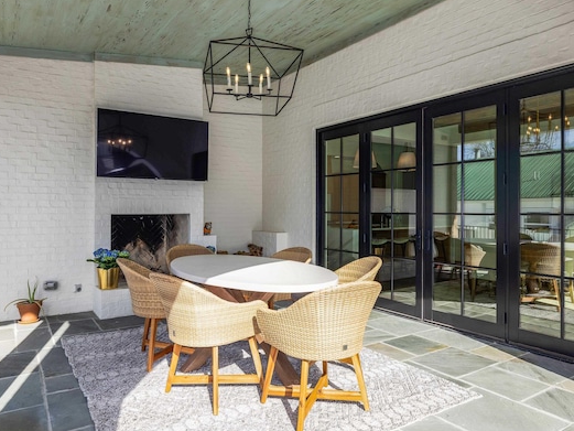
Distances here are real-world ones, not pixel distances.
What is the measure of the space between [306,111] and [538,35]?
299cm

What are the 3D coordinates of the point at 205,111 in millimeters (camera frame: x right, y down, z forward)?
(-1182, -1501, 6383)

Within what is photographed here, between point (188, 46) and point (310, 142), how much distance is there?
191cm

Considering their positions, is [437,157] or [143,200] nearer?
[437,157]

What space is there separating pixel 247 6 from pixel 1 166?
3.03m

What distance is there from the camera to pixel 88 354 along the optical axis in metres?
3.50

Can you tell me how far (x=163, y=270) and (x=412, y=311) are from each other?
3.02 metres

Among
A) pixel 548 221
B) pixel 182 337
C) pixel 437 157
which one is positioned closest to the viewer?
pixel 182 337

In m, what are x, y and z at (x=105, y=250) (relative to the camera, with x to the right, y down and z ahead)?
(-1.96, 0.38, 4.76)

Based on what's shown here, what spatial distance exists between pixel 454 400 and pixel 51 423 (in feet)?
7.63

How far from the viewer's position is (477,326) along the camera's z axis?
158 inches

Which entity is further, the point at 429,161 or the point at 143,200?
the point at 143,200

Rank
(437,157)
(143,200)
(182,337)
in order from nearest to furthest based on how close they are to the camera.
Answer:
(182,337) < (437,157) < (143,200)

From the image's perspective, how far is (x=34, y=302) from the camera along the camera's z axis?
461cm

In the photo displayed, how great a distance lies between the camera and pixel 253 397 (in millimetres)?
2710

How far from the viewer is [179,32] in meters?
4.60

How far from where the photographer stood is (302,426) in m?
2.30

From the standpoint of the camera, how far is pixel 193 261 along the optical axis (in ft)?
11.9

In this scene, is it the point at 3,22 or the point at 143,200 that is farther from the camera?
the point at 143,200

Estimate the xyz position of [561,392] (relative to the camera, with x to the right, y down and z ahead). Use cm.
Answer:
(174, 112, 283)

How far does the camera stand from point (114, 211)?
508 centimetres

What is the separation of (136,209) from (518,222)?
4005 millimetres

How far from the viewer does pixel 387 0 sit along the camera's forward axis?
4115 millimetres
